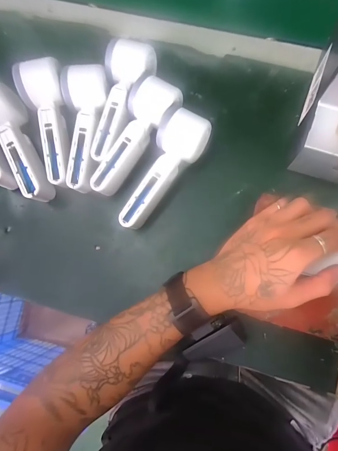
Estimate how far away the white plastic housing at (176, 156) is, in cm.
36.9
